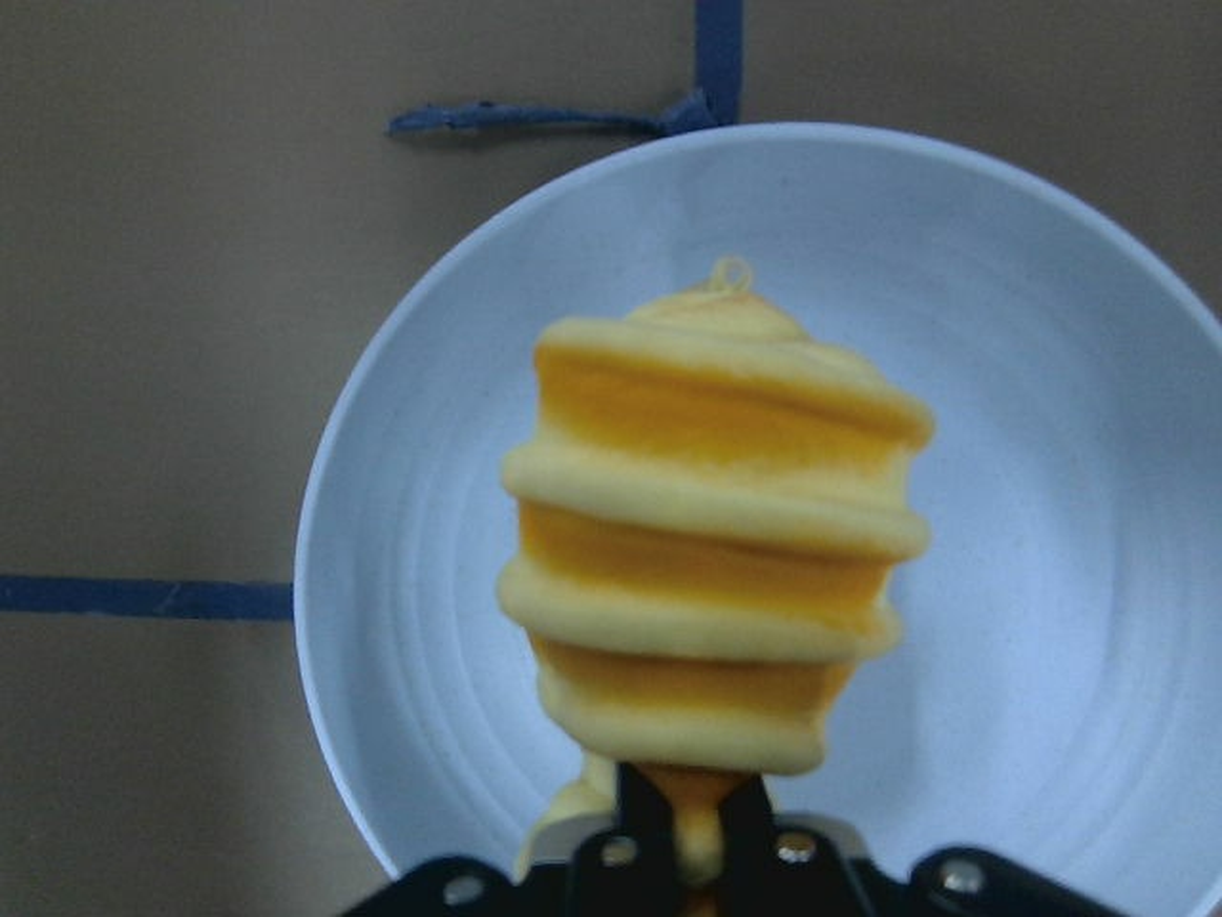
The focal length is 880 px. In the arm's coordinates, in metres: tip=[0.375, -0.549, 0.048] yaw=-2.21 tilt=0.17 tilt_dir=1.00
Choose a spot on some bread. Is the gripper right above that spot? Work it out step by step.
Bread: pixel (707, 572)
Going straight down, the gripper lands at: (702, 685)
Gap right in the image ≈ 0.008 m
Gap up in the image ≈ 0.050 m
Image right, in the arm's axes = (cos(yaw), sin(yaw)) = (cos(-2.21), sin(-2.21)) = (-0.597, -0.803)
Image up, in the arm's axes = (-sin(yaw), cos(yaw)) = (0.803, -0.597)
Move = gap right × image right + gap up × image up = 0.008 × (-0.597, -0.803) + 0.050 × (0.803, -0.597) = (0.035, -0.036) m
New position = tip + move = (0.375, -0.549) + (0.035, -0.036) = (0.410, -0.585) m
Distance to move = √(0.035² + (-0.036)²) = 0.050 m
Lined up (within 0.02 m)? 0.050 ≥ 0.02, so no
